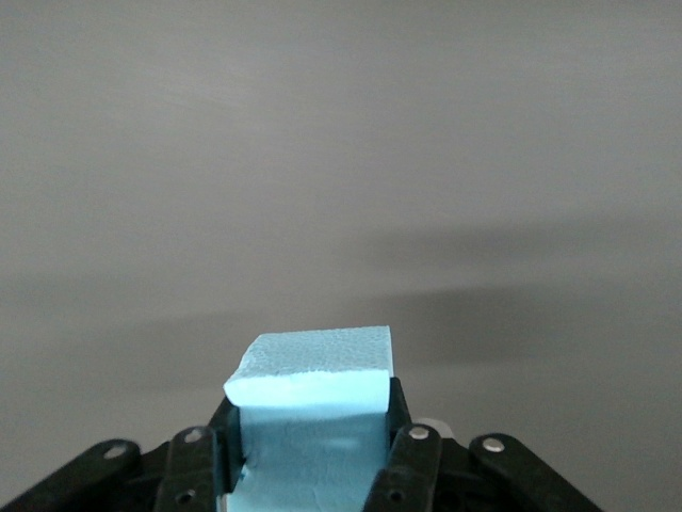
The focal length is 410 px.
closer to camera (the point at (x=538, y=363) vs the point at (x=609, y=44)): the point at (x=609, y=44)
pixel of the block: (x=314, y=368)
